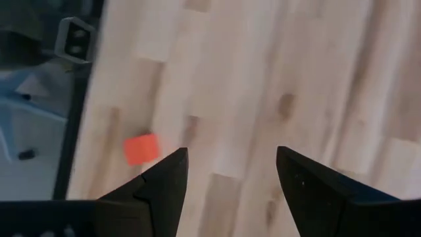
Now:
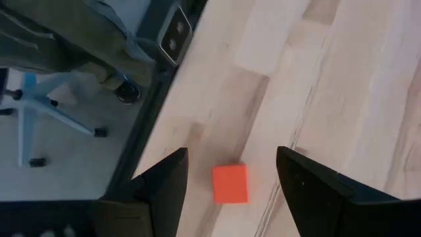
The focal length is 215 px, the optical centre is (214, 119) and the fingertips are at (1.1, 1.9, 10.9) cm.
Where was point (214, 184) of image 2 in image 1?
[126, 151]
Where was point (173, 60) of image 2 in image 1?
[83, 59]
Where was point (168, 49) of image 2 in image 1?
[74, 53]
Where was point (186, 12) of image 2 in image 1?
[87, 16]
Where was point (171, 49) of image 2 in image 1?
[76, 52]
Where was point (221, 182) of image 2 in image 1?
[134, 148]
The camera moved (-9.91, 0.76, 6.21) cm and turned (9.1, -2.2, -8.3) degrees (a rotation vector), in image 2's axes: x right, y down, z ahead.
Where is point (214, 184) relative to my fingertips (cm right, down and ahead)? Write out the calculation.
Same point in image 1: (126, 151)
Lens distortion: small
Without the rotation = (126, 151) rotated by (-9.1, 2.2, 8.3) degrees = (127, 173)
Shift in x = 127 - 214 = -87 px
Pixels from centre = 127 - 214 = -87 px
Depth = (focal length * move right - pixels from centre * move ahead) / shift = (215 * (-9.91) - (-87) * 6.21) / (-87) = (-2130.65 - (-540.27)) / (-87) = -1590.38 / (-87) = 18.3 cm
Right of the camera = (x - centre x) * depth / focal length = (214 - 214) * 18.3 / 215 = 0.0 cm
Down from the camera = (y - centre y) * depth / focal length = (184 - 119) * 18.3 / 215 = 5.5 cm
From the fingertips = (right, down, depth) - fingertips = (0.0, 5.5, 18.3) - (1.1, 1.9, 10.9) = (-1.1, 3.6, 7.4) cm
Between the fingers? no
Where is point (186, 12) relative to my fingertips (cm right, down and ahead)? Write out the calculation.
Same point in image 1: (87, 16)
Lens distortion: small
Without the rotation = (87, 16) rotated by (-9.1, 2.2, 8.3) degrees = (118, 42)
Shift in x = 118 - 186 = -68 px
Pixels from centre = 118 - 214 = -96 px
Depth = (focal length * move right - pixels from centre * move ahead) / shift = (215 * (-9.91) - (-96) * 6.21) / (-68) = (-2130.65 - (-596.16)) / (-68) = -1534.49 / (-68) = 22.6 cm
Right of the camera = (x - centre x) * depth / focal length = (186 - 214) * 22.6 / 215 = -2.9 cm
Down from the camera = (y - centre y) * depth / focal length = (12 - 119) * 22.6 / 215 = -11.2 cm
From the fingertips = (right, down, depth) - fingertips = (-2.9, -11.2, 22.6) - (1.1, 1.9, 10.9) = (-4.0, -13.1, 11.7) cm
Between the fingers? no
